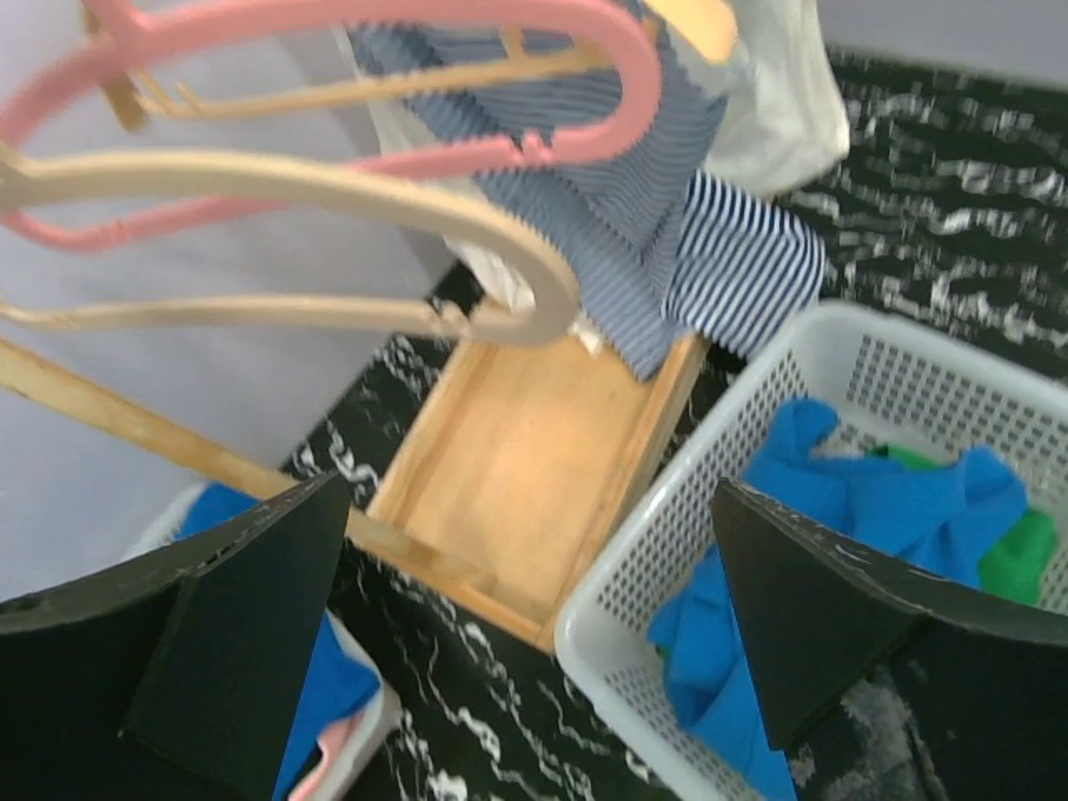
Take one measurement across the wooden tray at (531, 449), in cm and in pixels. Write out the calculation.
Actual size ≈ 27.9 cm
Edges: (450, 596), (587, 354)
Size in the image = √((587 − 450)² + (596 − 354)²) = 278 px
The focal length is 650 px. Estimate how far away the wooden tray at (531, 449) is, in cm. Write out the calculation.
Depth = focal length × actual size ÷ size in the image = 650 × 27.9 ÷ 278 = 65.2 cm
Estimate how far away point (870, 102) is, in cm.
69.4
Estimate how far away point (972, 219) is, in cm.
59.6
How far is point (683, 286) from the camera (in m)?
0.594
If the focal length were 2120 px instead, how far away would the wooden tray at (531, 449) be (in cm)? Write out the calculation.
Depth = focal length × actual size ÷ size in the image = 2120 × 27.9 ÷ 278 = 212.8 cm
